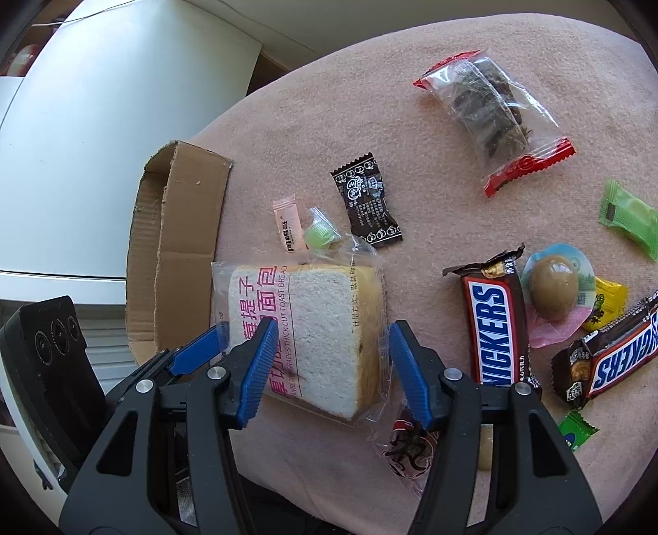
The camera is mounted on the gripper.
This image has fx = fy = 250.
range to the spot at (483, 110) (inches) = 3
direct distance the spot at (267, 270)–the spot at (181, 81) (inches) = 19
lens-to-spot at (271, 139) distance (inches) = 8
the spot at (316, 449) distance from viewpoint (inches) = 6
